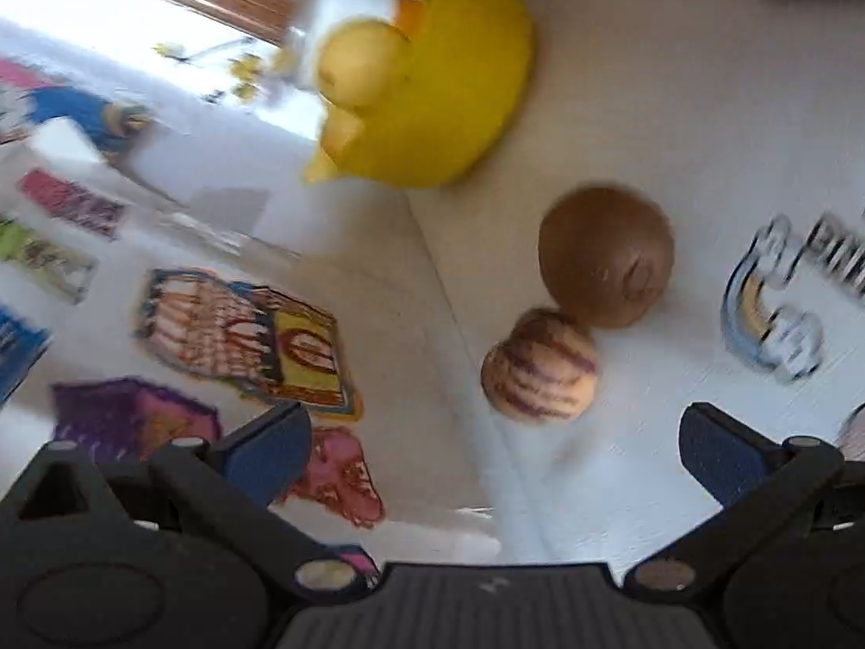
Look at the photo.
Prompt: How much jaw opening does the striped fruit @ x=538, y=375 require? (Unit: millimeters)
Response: 48

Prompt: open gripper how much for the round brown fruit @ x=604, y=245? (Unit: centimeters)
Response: 5.2

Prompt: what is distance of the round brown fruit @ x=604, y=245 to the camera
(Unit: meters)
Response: 0.210

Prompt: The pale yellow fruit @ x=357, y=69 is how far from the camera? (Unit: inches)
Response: 11.8

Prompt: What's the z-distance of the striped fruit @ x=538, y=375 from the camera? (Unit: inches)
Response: 8.7

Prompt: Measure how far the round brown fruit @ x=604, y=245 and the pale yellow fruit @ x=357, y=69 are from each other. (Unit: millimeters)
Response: 177

